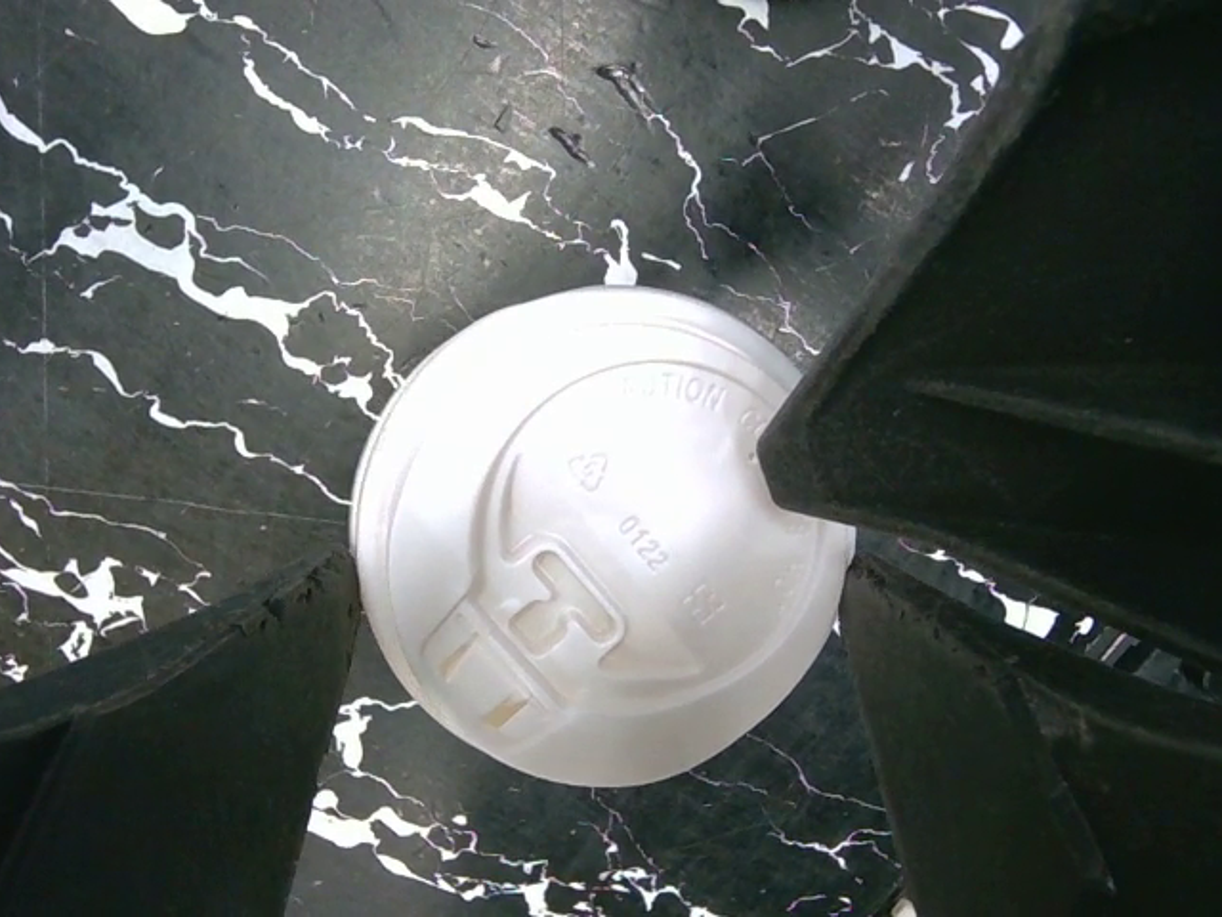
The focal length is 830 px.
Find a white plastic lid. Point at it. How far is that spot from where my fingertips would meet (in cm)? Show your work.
Where the fingertips would meet: pixel (596, 565), depth ≈ 14.9 cm
White plastic lid: pixel (598, 591), depth ≈ 13.7 cm
Forward = object depth − fingertip depth = 13.7 − 14.9 = -1.2 cm
Right of the fingertips ≈ 0.1 cm
Down from the fingertips ≈ 0.3 cm
Distance = √(forward² + right² + down²) = √((-1.2)² + 0.1² + 0.3²) = 1.2 cm
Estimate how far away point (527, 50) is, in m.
0.218
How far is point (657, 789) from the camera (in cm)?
27.2
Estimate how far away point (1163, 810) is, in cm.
6.3
